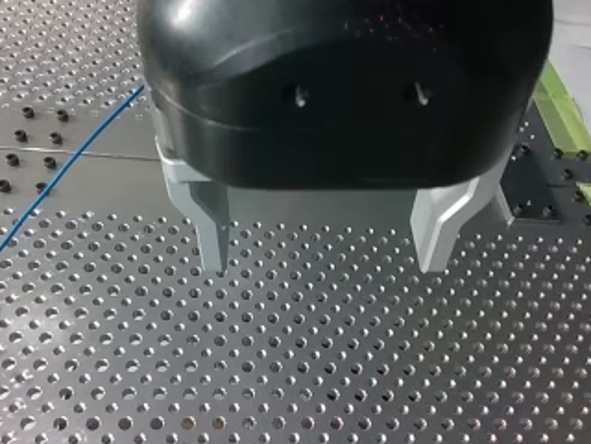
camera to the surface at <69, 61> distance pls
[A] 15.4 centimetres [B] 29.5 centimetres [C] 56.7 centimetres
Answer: C
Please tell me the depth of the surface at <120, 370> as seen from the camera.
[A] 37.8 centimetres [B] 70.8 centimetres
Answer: A
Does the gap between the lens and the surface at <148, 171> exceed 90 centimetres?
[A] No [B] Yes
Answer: A
